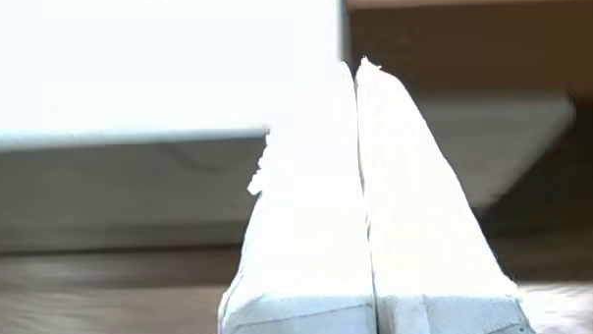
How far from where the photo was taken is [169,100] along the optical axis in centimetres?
45.9

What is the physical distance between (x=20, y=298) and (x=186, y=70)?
755mm

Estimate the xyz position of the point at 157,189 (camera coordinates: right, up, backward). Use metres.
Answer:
(-0.134, -0.020, -0.607)

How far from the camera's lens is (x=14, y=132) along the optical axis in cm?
46.3

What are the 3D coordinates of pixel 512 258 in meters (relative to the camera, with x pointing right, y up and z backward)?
(0.348, -0.146, -1.023)

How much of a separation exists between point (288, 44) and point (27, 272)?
2.605ft

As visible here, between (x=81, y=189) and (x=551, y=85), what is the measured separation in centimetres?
42.1

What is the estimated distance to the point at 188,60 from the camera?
46.5 cm

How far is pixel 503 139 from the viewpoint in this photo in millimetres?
493

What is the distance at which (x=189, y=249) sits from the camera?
1.06m

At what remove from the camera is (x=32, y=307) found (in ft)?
3.43

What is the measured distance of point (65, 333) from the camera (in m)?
1.03

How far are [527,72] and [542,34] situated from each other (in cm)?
5.1

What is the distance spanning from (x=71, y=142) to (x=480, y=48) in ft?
0.99

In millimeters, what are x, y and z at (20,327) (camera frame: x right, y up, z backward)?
(-451, -260, -1039)

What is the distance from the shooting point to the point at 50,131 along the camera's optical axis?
46.2 centimetres

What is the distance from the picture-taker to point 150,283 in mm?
1046

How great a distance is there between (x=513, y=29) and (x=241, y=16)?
213 millimetres
